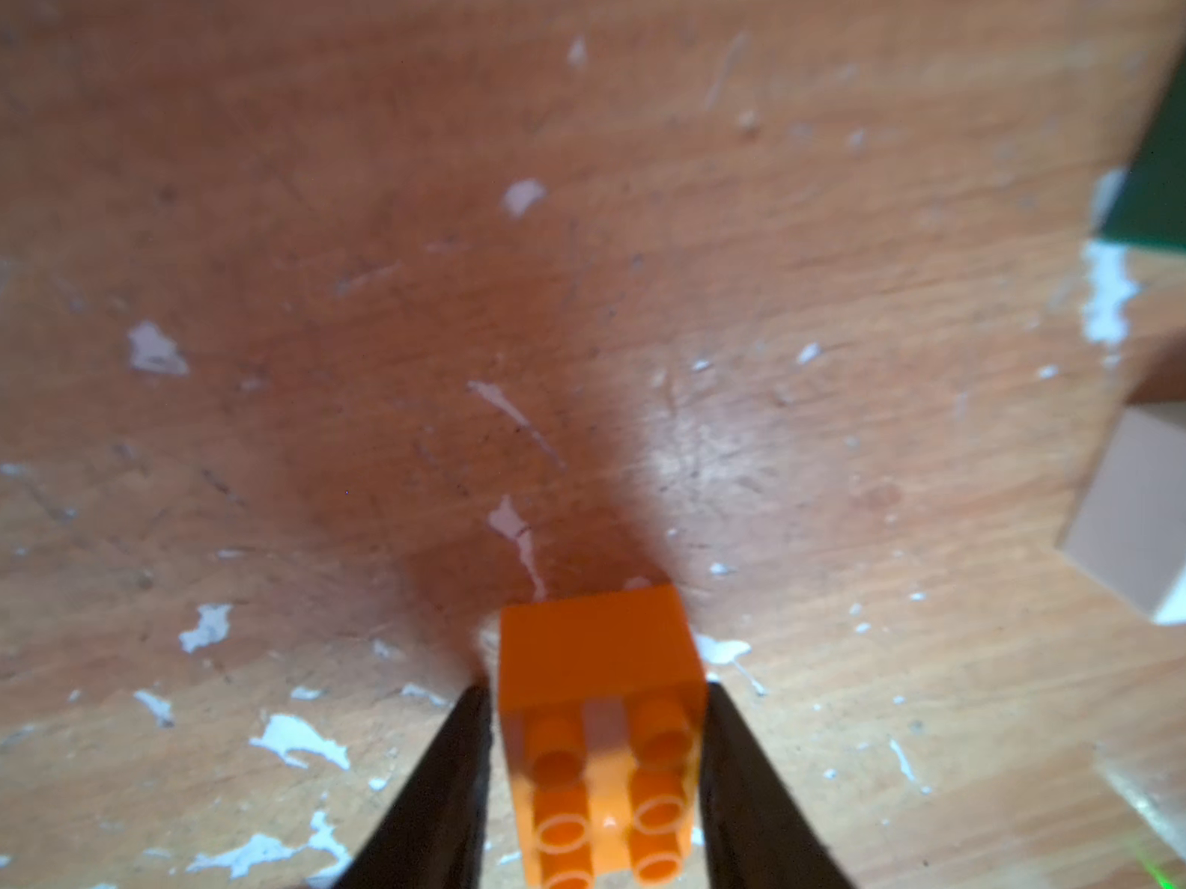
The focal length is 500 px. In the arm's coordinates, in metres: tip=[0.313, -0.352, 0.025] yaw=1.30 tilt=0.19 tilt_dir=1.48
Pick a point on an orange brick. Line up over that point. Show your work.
Orange brick: pixel (597, 661)
Spot straight below the gripper: (592, 712)
Error right in the picture ≈ 0.000 m
Error up in the picture ≈ 0.020 m
Picture right, in the arm's axes = (cos(yaw), sin(yaw)) = (cos(1.30), sin(1.30)) = (0.267, 0.964)
Picture up, in the arm's axes = (-sin(yaw), cos(yaw)) = (-0.964, 0.267)
Move = error right × picture right + error up × picture up = 0.000 × (0.267, 0.964) + 0.020 × (-0.964, 0.267) = (-0.019, 0.005) m
Goal = tip + move = (0.313, -0.352) + (-0.019, 0.005) = (0.294, -0.347) m
Length of the move = √((-0.019)² + 0.005²) = 0.01965 m
Lined up before moving (within 0.02 m)? 0.01965 < 0.02, so yes
